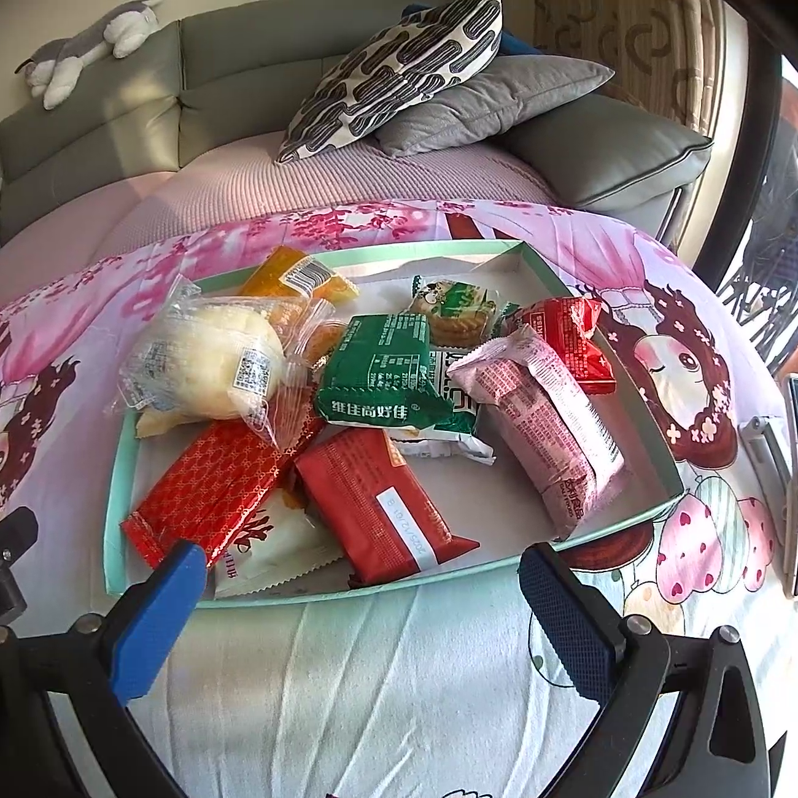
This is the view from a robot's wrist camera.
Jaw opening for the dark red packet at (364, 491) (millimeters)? Roughly 39 mm.
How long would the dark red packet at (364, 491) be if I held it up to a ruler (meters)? Approximately 0.065 m.
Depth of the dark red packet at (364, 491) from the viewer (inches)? I'd estimate 5.9 in.
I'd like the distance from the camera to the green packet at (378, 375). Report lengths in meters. I'd estimate 0.147 m.
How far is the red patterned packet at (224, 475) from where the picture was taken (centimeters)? Close to 16.6 cm.
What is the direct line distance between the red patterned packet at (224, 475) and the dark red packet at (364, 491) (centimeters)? Roughly 6.7 cm in a straight line.
